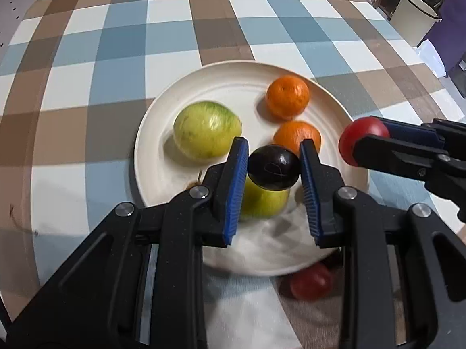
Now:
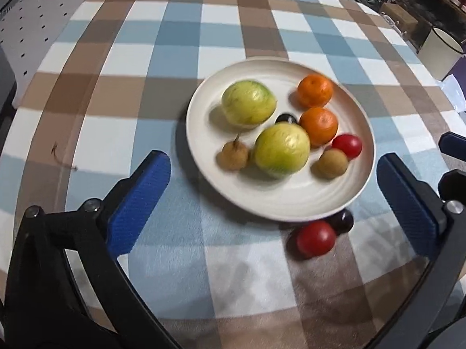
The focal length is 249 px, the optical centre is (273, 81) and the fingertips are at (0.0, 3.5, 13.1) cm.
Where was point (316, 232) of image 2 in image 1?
[310, 278]
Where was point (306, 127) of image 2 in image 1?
[283, 147]
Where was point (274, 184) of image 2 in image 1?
[252, 232]
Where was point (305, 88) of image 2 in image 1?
[276, 96]
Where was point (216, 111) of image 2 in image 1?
[170, 142]
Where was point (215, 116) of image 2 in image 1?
[170, 149]
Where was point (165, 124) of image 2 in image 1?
[116, 164]
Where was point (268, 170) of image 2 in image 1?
[241, 215]
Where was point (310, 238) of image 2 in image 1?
[304, 285]
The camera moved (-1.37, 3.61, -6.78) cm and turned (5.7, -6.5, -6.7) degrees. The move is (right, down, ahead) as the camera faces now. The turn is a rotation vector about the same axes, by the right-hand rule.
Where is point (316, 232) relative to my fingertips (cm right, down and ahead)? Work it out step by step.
In image 1: (310, 278)
Lens distortion: too large to triangulate
Estimated depth: about 20.0 cm
Right of the camera: about 4.1 cm
Down from the camera: about 14.3 cm
Offset = (right, down, depth) - fingertips = (4.1, 14.3, 20.0) - (0.0, 3.5, 13.1) = (4.1, 10.8, 6.9) cm
Between the fingers? no
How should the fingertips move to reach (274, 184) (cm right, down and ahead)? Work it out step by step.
In image 1: (252, 232)
Lens distortion: too large to triangulate
Estimated depth: about 26.0 cm
Right of the camera: about 0.1 cm
Down from the camera: about 11.5 cm
Offset = (right, down, depth) - fingertips = (0.1, 11.5, 26.0) - (0.0, 3.5, 13.1) = (0.1, 8.0, 12.9) cm
Between the fingers? no
